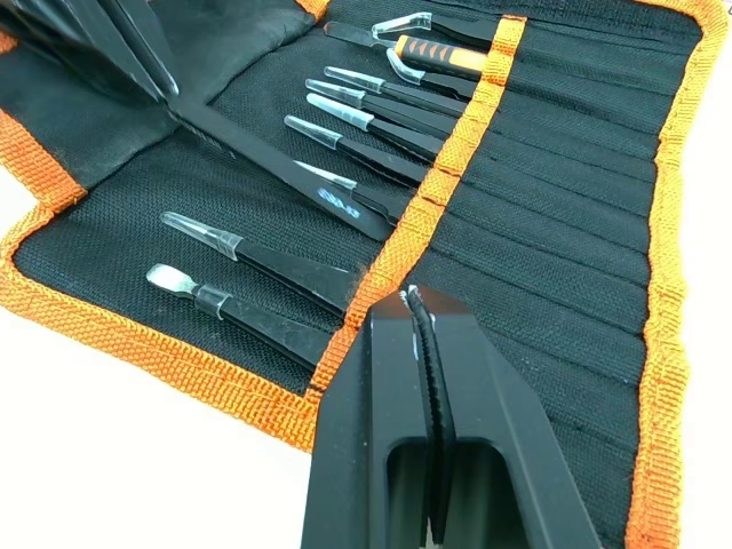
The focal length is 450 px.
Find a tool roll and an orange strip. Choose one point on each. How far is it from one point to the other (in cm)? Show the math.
Tool roll: at (540, 220), depth ≈ 12.7 cm
Orange strip: at (410, 239), depth ≈ 12.4 cm
Offset in the image plane ≈ 3.8 cm
Depth offset = 12.7 - 12.4 = 0.3 cm
Straight-line distance = √(offset in the image plane² + depth offset²) = √(3.8² + 0.3²) = 3.8 cm
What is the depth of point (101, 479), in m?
0.09
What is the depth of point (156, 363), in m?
0.10
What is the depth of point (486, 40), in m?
0.18
